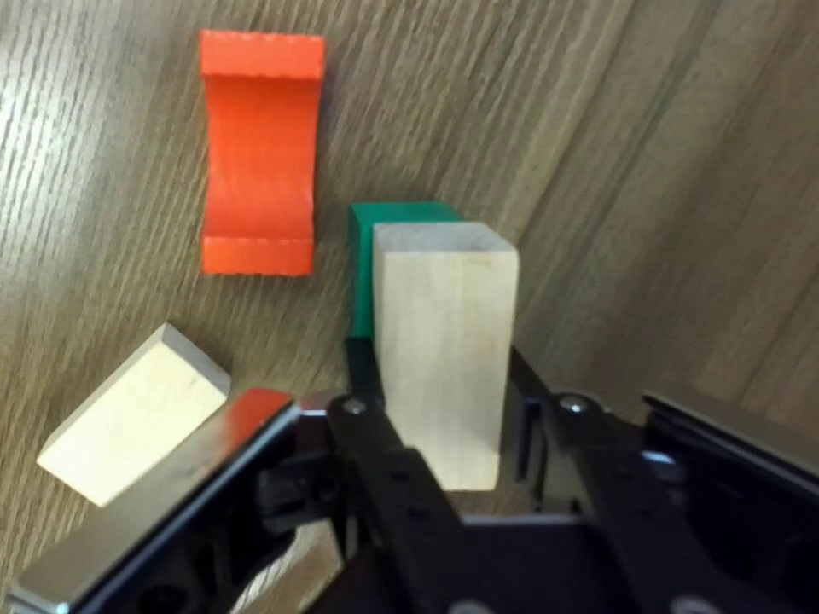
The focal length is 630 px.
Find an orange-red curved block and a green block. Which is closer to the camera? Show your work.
Orange-red curved block: pixel (261, 66), depth ≈ 14.9 cm
Green block: pixel (371, 214), depth ≈ 18.1 cm
Comparison: 14.9 < 18.1
Closer: orange-red curved block
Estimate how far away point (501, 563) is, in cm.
8.7
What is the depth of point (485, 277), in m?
0.143
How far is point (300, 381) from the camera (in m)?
0.214
